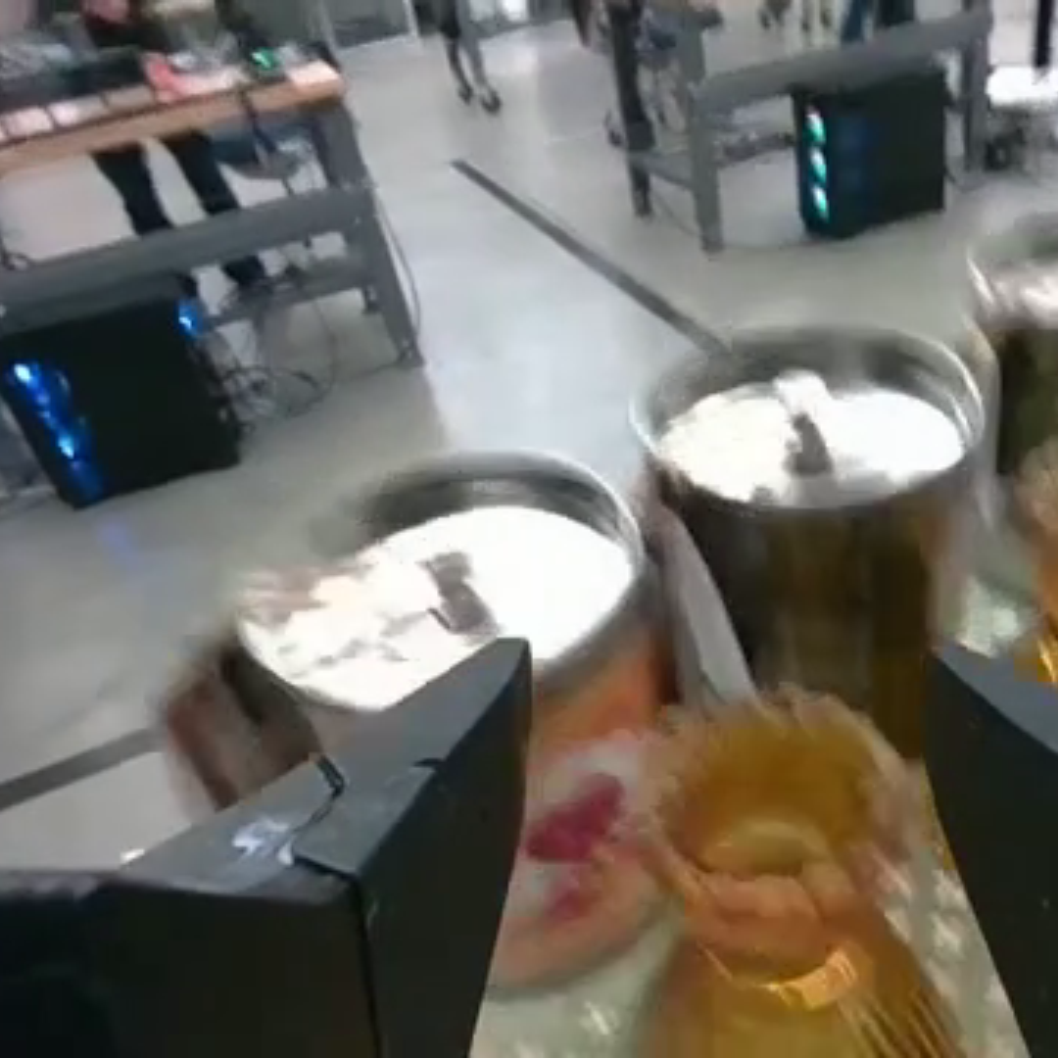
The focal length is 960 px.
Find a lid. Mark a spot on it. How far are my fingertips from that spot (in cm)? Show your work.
Where the fingertips would meet: pixel (733, 704), depth ≈ 11.0 cm
Lid: pixel (498, 556), depth ≈ 19.0 cm
Ahead = object depth - fingertip depth = 19.0 - 11.0 = 8.0 cm
Right of the fingertips ≈ -3.9 cm
Down from the fingertips ≈ -1.5 cm
Distance = √(ahead² + right² + down²) = √(8.0² + (-3.9)² + (-1.5)²) = 9.0 cm
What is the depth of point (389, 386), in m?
3.054
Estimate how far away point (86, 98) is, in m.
2.716
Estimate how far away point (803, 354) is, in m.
0.240
